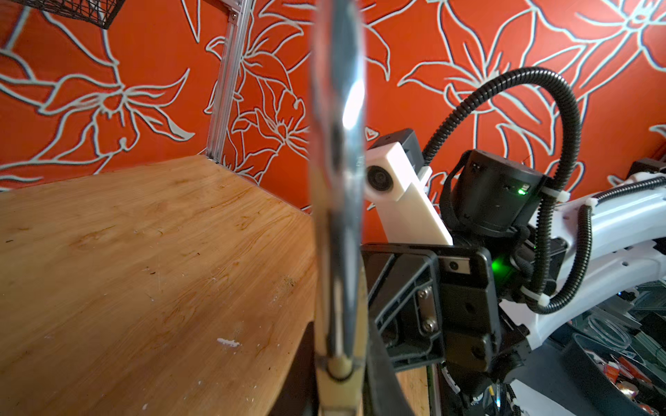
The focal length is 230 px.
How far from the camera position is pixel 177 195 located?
504mm

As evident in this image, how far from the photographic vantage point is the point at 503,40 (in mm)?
494

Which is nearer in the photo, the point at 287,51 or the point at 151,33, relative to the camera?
the point at 151,33

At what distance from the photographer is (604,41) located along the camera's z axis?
1.487 feet

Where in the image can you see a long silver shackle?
(339, 181)

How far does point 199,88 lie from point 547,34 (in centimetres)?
81.2

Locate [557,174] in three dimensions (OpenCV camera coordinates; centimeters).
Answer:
(15.8, -1.7, 16.8)

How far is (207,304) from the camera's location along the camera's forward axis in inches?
13.27

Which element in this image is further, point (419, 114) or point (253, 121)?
point (253, 121)

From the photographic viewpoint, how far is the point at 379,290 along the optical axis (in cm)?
14.3

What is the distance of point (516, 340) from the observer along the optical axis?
305mm

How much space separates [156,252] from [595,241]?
1.889 feet

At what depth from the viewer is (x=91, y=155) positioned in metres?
0.462

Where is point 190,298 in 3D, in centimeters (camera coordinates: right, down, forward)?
(-21.3, 13.2, 33.5)

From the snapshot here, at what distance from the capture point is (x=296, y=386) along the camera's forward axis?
62mm

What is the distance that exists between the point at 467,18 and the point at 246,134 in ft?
2.074

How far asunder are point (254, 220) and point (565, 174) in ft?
1.704

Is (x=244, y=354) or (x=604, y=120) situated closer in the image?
(x=244, y=354)
